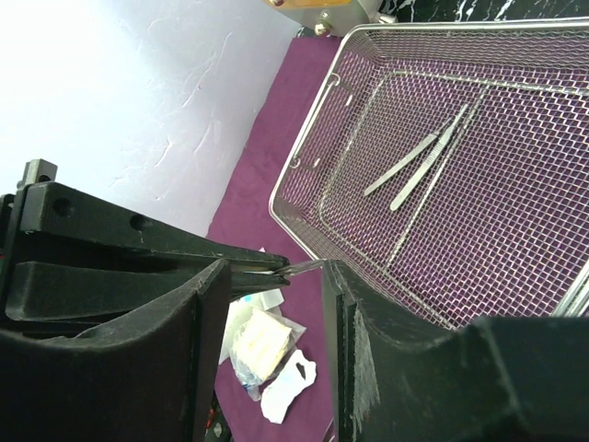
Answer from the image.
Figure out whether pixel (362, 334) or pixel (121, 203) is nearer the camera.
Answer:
Pixel (362, 334)
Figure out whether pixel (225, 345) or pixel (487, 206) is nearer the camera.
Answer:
Pixel (487, 206)
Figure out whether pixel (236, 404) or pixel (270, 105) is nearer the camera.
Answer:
Pixel (236, 404)
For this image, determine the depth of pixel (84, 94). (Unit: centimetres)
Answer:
62.0cm
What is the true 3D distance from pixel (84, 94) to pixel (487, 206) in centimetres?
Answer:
64.9cm
